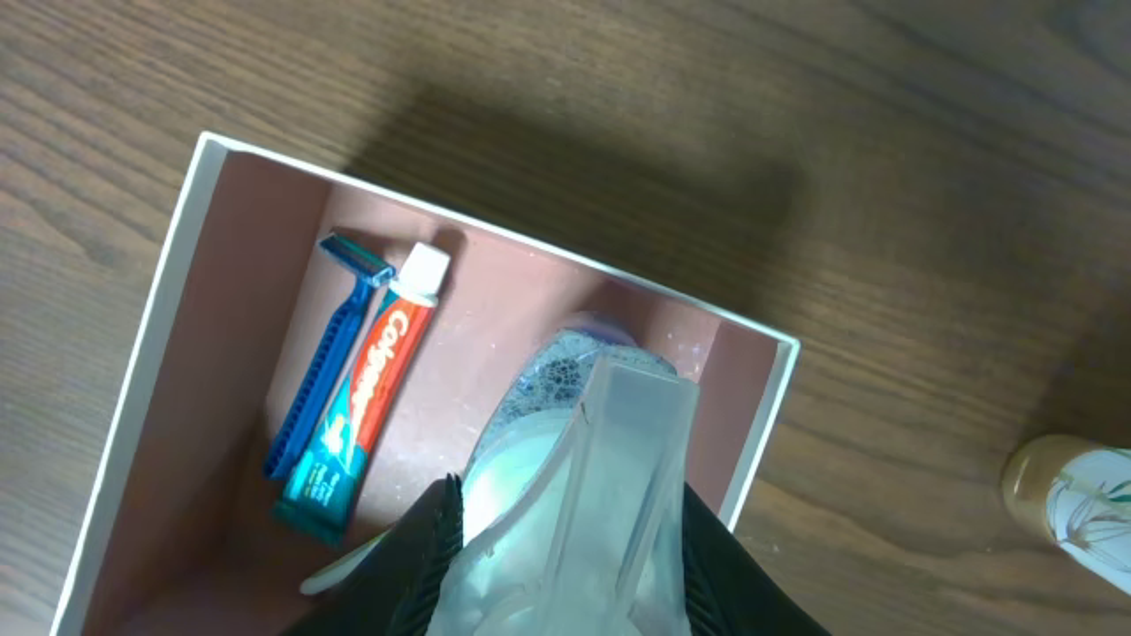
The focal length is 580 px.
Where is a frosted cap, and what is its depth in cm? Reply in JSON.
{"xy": [426, 264], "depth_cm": 24.1}
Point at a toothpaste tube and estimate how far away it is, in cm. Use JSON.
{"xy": [315, 502], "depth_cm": 25.7}
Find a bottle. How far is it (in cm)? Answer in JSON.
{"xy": [1066, 479], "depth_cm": 22.6}
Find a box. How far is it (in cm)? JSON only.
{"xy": [189, 566], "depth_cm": 24.1}
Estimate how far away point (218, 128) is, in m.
0.262
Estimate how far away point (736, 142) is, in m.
0.253
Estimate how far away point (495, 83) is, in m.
0.255
